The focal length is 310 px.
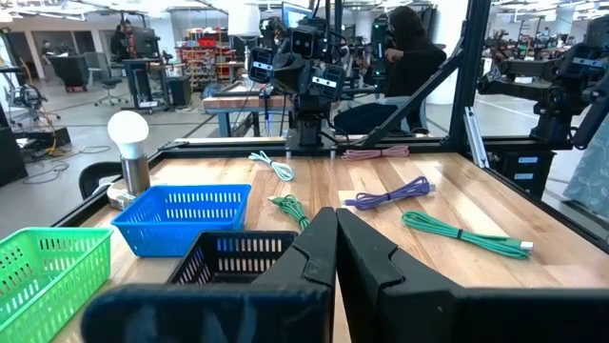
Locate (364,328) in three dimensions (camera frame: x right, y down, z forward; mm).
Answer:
(13, 35, 70)

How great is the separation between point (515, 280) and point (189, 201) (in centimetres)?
44.2

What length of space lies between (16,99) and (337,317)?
480.3 centimetres

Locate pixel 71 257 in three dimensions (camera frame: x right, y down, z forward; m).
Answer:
(-0.278, 0.099, 0.361)

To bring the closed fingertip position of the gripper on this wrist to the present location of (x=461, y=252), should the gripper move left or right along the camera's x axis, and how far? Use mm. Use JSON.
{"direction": "right", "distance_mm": 189}

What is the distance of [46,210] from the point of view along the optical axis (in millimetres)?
2296

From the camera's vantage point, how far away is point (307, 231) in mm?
86

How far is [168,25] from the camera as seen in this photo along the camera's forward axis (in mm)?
4428

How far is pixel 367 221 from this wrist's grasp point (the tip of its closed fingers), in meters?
0.375

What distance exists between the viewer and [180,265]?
28.2 centimetres

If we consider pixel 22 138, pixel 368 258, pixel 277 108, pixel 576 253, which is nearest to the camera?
pixel 368 258

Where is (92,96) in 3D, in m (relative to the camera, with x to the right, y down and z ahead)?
(-3.410, -1.237, 4.859)

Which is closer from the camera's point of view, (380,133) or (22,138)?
(380,133)

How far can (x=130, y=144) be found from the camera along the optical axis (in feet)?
1.639

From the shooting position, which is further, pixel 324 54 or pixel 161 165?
pixel 161 165

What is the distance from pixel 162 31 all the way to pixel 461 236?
16.884 ft

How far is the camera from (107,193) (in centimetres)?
54.3

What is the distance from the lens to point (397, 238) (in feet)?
1.398

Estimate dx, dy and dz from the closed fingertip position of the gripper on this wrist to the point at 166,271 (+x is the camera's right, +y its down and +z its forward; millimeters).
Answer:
(-181, 99, 265)

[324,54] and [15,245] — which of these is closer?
[15,245]

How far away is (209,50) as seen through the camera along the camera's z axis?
4433mm

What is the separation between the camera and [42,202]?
7.929 ft

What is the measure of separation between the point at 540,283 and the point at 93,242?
1.672 feet

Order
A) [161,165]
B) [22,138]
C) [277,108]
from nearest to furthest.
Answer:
[161,165], [277,108], [22,138]

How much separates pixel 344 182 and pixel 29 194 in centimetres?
310.2

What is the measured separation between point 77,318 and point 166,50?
5025 mm

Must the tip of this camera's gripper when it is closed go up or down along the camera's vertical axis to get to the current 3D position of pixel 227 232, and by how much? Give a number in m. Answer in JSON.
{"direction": "down", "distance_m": 0.042}
